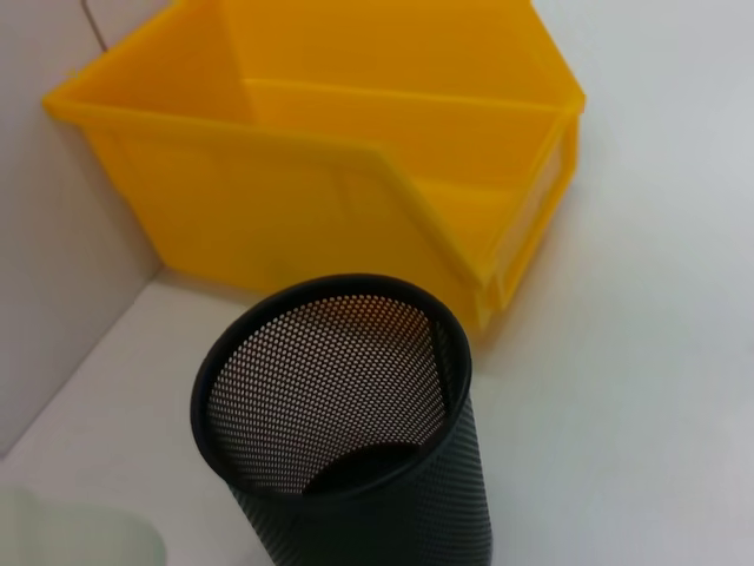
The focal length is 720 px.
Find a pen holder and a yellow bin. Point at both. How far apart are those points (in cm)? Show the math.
Pen holder: at (343, 438), depth ≈ 28.7 cm
Yellow bin: at (355, 177), depth ≈ 27.2 cm
Gap across the image ≈ 10.2 cm
Depth gap = 28.7 − 27.2 = 1.5 cm
Distance = √(gap across the image² + depth gap²) = √(10.2² + 1.5²) = 10.3 cm
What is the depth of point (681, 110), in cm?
43.8
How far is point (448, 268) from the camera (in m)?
0.281
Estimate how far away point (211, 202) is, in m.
0.338
